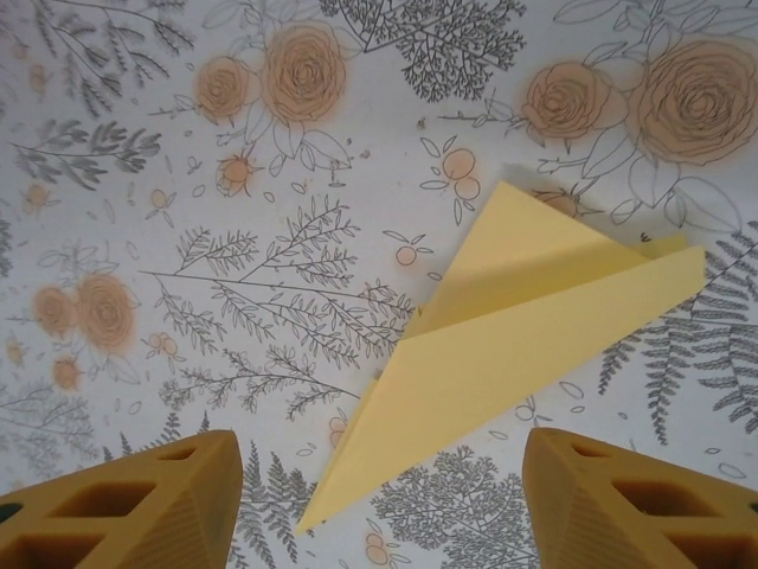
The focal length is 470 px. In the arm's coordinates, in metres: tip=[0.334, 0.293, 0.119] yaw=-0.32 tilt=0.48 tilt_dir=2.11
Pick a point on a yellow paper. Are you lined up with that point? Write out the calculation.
Yellow paper: at (538, 291)
Spot straight below the gripper: (463, 348)
Gap right in the image ≈ 0.023 m
Gap up in the image ≈ 0.019 m
Image right, in the arm's axes = (cos(yaw), sin(yaw)) = (cos(-0.32), sin(-0.32)) = (0.949, -0.315)
Image up, in the arm's axes = (-sin(yaw), cos(yaw)) = (0.315, 0.949)
Move = gap right * image right + gap up * image up = 0.023 * (0.949, -0.315) + 0.019 * (0.315, 0.949) = (0.028, 0.011) m
Goal = tip + move = (0.334, 0.293) + (0.028, 0.011) = (0.362, 0.304) m
Distance to move = sqrt(0.028^2 + 0.011^2) = 0.030 m
Lined up (within 0.02 m)? 0.030 >= 0.02, so no
